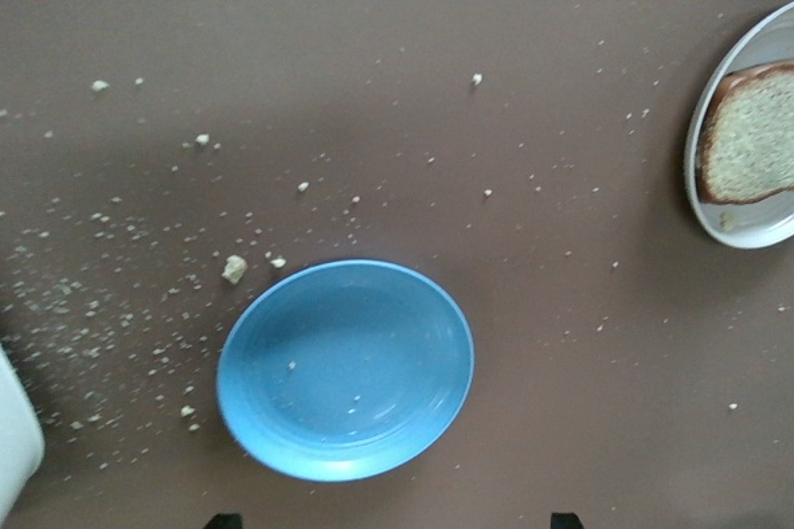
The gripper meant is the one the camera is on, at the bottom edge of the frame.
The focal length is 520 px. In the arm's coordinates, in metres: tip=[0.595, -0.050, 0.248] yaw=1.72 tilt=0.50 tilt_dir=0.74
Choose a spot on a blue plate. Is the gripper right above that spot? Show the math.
Blue plate: at (348, 363)
Spot straight below the gripper: (319, 269)
Error right in the image: about 0.014 m
Error up in the image: about -0.088 m
Image right, in the arm's axes = (cos(yaw), sin(yaw)) = (cos(1.72), sin(1.72)) = (-0.149, 0.989)
Image up, in the arm's axes = (-sin(yaw), cos(yaw)) = (-0.989, -0.149)
Move = error right * image right + error up * image up = 0.014 * (-0.149, 0.989) + (-0.088) * (-0.989, -0.149) = (0.085, 0.027) m
New position = tip + move = (0.595, -0.050) + (0.085, 0.027) = (0.680, -0.023) m
Distance to move = sqrt(0.085^2 + 0.027^2) = 0.089 m
Lined up (within 0.02 m)? 0.089 >= 0.02, so no
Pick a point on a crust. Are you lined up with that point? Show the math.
Crust: at (736, 79)
Spot straight below the gripper: (319, 269)
Error right in the image: about 0.332 m
Error up in the image: about 0.109 m
Image right, in the arm's axes = (cos(yaw), sin(yaw)) = (cos(1.72), sin(1.72)) = (-0.149, 0.989)
Image up, in the arm's axes = (-sin(yaw), cos(yaw)) = (-0.989, -0.149)
Move = error right * image right + error up * image up = 0.332 * (-0.149, 0.989) + 0.109 * (-0.989, -0.149) = (-0.157, 0.312) m
New position = tip + move = (0.595, -0.050) + (-0.157, 0.312) = (0.438, 0.262) m
Distance to move = sqrt((-0.157)^2 + 0.312^2) = 0.349 m
Lined up (within 0.02 m)? 0.349 >= 0.02, so no
